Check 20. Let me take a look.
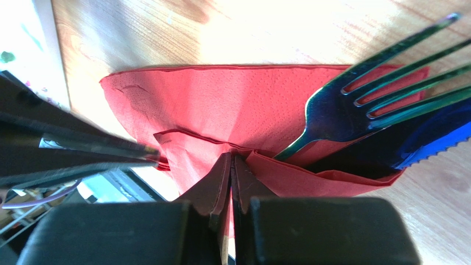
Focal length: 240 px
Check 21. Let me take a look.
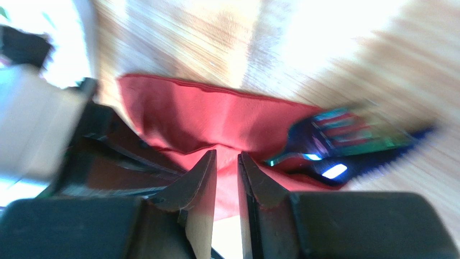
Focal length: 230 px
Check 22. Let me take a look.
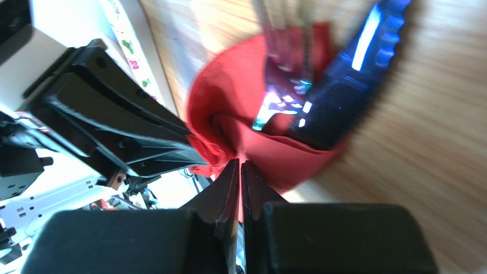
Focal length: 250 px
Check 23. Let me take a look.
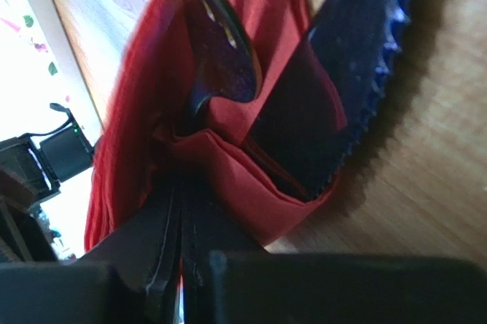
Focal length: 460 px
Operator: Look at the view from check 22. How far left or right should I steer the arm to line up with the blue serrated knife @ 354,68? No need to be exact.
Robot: 3 cm right
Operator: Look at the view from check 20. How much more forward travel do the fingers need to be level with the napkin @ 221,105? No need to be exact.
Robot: 1 cm
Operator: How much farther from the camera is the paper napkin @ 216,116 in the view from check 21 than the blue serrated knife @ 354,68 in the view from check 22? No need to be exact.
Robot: 10 cm
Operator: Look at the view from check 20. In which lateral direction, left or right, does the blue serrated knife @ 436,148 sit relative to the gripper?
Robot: right
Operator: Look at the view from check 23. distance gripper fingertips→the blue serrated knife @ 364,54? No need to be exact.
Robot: 10 cm
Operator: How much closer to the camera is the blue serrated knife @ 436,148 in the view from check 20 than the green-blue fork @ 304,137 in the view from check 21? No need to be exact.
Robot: 5 cm
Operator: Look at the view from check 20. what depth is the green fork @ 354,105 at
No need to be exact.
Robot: 8 cm
